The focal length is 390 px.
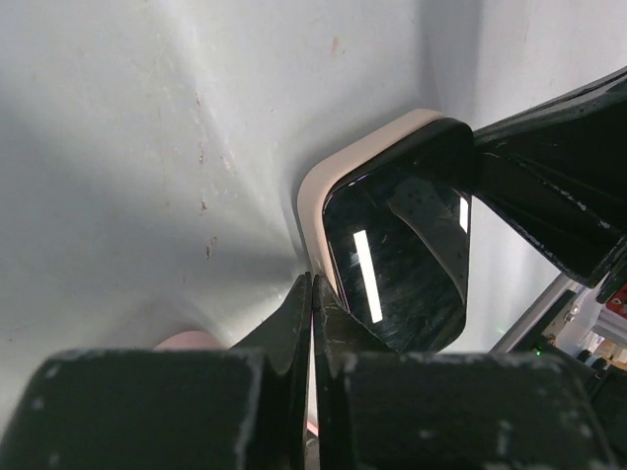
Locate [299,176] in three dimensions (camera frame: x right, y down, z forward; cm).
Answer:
(-0.5, -2.0, 13.4)

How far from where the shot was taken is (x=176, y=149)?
0.104 meters

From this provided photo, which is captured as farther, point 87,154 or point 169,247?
point 169,247

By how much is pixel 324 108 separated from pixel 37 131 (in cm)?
8.0

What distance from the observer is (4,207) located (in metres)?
0.085

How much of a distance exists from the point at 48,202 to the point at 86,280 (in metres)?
0.024

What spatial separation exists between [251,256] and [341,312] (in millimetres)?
45

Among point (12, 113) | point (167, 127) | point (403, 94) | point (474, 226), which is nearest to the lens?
point (12, 113)

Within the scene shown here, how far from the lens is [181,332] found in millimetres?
129

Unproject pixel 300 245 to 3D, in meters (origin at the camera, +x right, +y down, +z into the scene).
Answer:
(-0.005, 0.004, 0.148)

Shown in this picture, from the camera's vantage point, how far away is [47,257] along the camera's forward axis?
0.311 ft

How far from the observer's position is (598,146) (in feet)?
0.381

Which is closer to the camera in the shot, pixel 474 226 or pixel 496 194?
pixel 496 194

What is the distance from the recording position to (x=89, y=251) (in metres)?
0.100

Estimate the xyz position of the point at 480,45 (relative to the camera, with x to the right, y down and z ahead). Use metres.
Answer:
(0.072, -0.082, 0.166)

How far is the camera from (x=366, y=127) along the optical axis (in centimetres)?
14.4

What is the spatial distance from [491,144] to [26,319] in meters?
0.161

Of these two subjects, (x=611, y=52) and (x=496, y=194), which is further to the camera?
(x=611, y=52)

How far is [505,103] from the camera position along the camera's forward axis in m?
0.198

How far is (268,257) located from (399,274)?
0.063 meters

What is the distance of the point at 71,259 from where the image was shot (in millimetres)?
98

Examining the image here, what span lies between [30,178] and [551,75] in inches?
9.87

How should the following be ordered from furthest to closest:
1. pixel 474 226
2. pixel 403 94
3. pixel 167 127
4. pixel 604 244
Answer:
1. pixel 474 226
2. pixel 403 94
3. pixel 604 244
4. pixel 167 127
